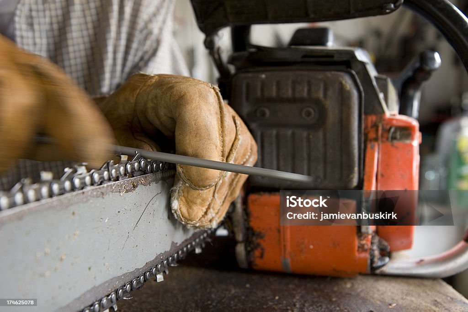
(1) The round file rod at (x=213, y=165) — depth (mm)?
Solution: 364mm.
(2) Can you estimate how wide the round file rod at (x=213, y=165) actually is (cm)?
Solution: 0.5cm.
